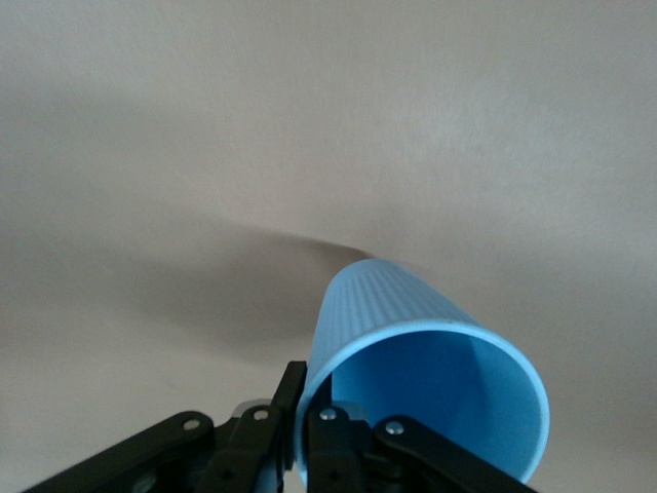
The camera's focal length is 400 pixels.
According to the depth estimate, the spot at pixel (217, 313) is 0.228 m from the camera.
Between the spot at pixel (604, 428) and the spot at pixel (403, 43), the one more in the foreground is the spot at pixel (403, 43).
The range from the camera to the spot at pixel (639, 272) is 0.252 m.
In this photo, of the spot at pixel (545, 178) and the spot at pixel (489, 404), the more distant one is the spot at pixel (545, 178).
